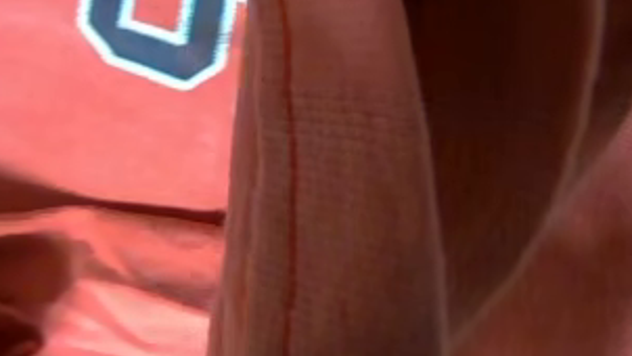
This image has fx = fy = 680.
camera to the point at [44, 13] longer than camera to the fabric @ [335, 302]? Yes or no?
Yes.

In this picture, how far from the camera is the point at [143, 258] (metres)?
0.147 m.

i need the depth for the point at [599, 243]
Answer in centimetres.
15.3 cm.

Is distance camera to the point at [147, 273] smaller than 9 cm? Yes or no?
No.

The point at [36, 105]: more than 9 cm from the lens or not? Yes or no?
Yes.

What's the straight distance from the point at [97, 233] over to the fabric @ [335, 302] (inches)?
3.6 in.

